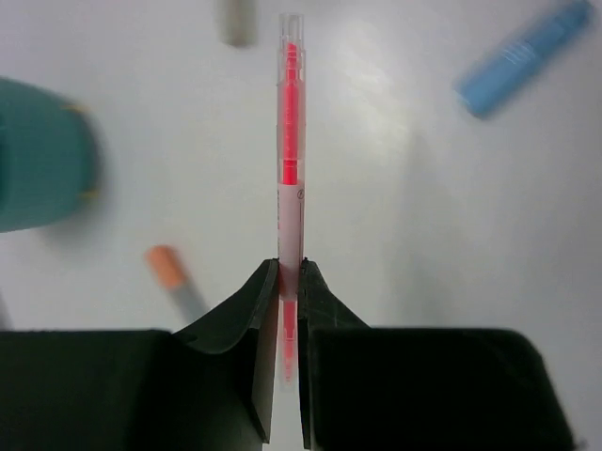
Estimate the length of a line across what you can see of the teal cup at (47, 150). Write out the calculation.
Actual size ≈ 13.2 cm
Edges: (47, 92), (47, 224)
Apparent size = 224 − 92 = 132 px
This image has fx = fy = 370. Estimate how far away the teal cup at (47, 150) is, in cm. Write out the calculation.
Depth = focal length × actual size ÷ apparent size = 370 × 13.2 ÷ 132 = 37.0 cm
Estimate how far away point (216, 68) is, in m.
0.303
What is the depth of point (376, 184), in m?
0.274
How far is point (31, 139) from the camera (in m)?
0.327
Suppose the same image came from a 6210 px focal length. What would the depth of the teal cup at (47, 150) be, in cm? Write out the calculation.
Depth = focal length × actual size ÷ apparent size = 6210 × 13.2 ÷ 132 = 621.0 cm
